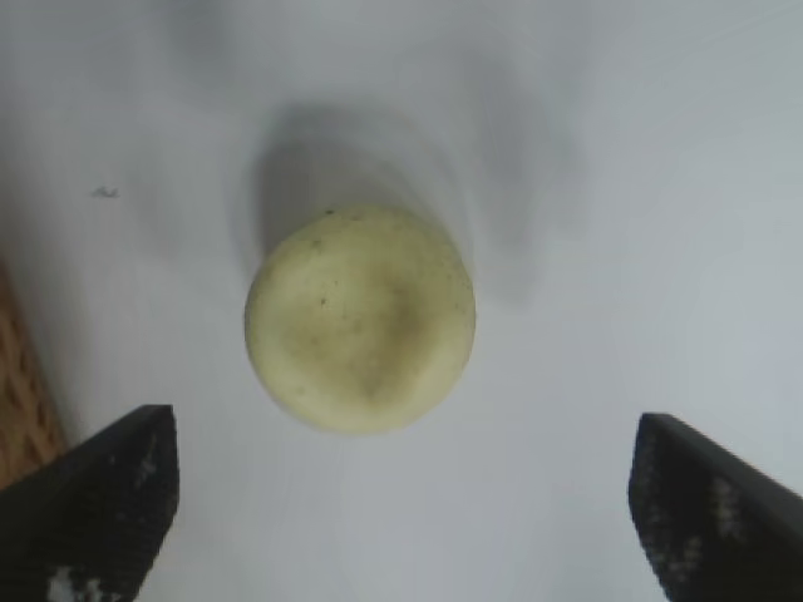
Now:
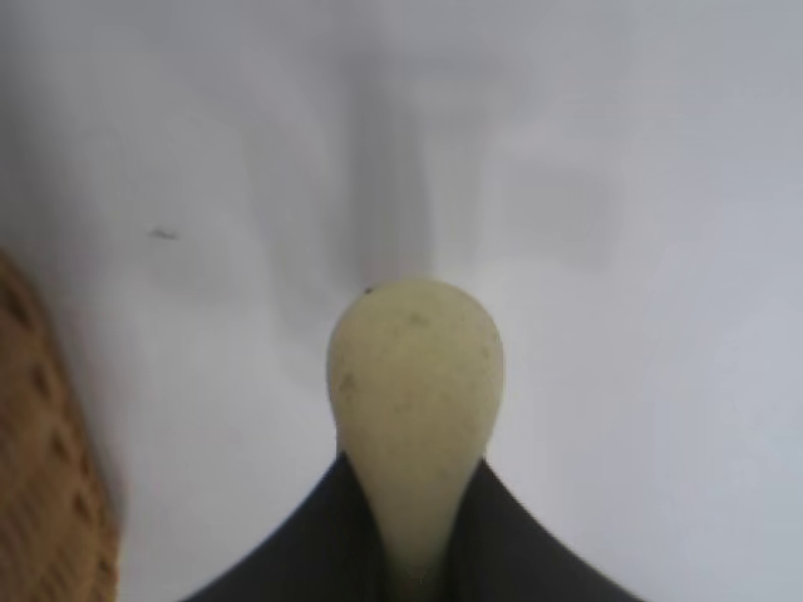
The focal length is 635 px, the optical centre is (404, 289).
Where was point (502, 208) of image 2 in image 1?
[403, 165]
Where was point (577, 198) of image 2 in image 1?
[465, 153]
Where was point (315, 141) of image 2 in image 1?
[239, 111]
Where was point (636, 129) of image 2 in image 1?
[507, 90]
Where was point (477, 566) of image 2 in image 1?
on the gripper
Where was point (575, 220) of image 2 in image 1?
[465, 172]
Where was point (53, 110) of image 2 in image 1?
out of view
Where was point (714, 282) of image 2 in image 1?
[590, 224]
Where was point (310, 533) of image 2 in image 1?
on the gripper
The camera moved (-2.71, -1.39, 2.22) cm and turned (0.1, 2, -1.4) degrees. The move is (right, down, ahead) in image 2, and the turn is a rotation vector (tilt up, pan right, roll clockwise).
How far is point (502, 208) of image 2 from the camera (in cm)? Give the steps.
In image 1: (403, 165)
Lens distortion: small
Corrected for the turn = (403, 165) rotated by (-0.1, -2, 1.4) degrees = (384, 166)
Disparity in x = 384 - 502 = -118 px
Pixels from centre = 384 - 404 = -20 px
Depth = (focal length * move right - pixels from centre * move ahead) / disparity = (635 * (-2.71) - (-20) * 2.22) / (-118) = (-1720.85 - (-44.4)) / (-118) = -1676.45 / (-118) = 14.2 cm
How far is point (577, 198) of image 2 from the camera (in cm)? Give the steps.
In image 1: (465, 153)
Lens distortion: small
Corrected for the turn = (465, 153) rotated by (-0.1, -2, 1.4) degrees = (446, 156)
Disparity in x = 446 - 577 = -131 px
Pixels from centre = 446 - 404 = 42 px
Depth = (focal length * move right - pixels from centre * move ahead) / disparity = (635 * (-2.71) - 42 * 2.22) / (-131) = (-1720.85 - 93.24) / (-131) = -1814.09 / (-131) = 13.8 cm
